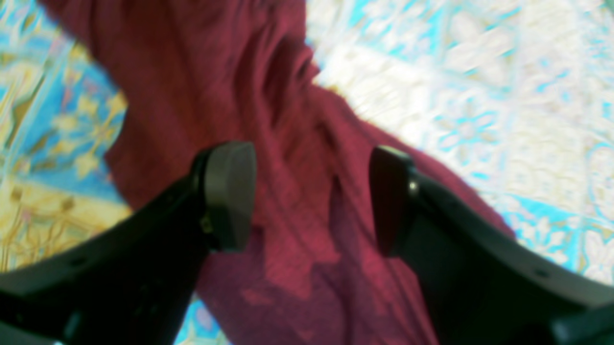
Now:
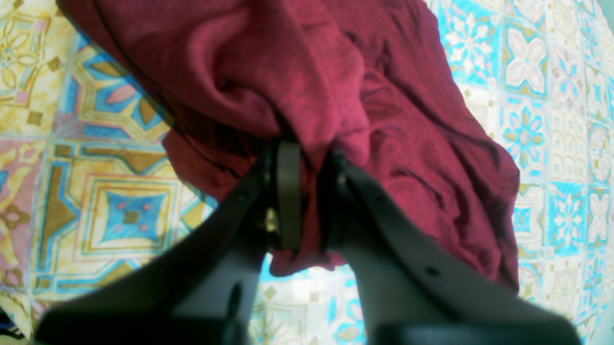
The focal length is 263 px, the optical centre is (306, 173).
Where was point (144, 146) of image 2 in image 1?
out of view
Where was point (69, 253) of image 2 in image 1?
out of view
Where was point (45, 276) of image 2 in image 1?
out of view
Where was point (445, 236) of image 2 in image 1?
out of view
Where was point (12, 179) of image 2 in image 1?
out of view
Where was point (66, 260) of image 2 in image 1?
out of view
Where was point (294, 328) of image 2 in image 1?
out of view
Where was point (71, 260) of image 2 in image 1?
out of view
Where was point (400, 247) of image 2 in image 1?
on the gripper
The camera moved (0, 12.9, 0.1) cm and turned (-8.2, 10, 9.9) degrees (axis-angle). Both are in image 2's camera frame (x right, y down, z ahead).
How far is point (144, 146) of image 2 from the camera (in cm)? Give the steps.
Match in image 1: out of view, so can't triangulate
Depth ≈ 16.0 cm
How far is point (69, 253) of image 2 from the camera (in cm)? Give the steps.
Match in image 1: out of view, so can't triangulate
Depth ≈ 14.6 cm
